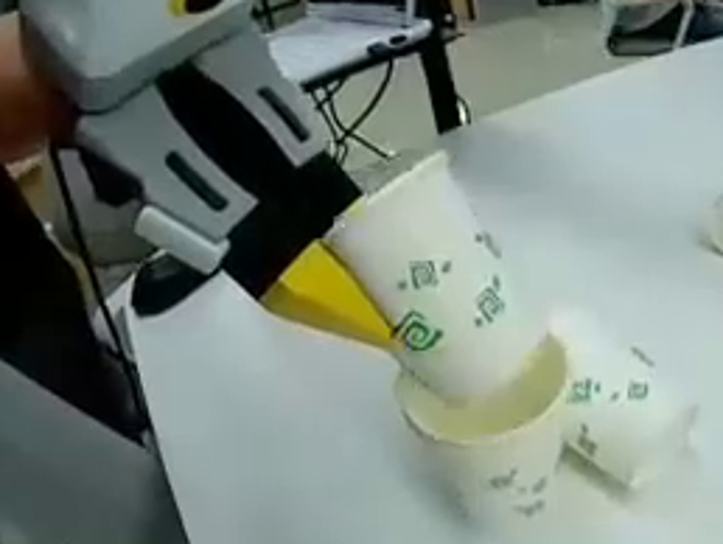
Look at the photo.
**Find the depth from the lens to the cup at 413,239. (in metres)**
0.197

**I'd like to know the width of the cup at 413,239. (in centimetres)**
4.7

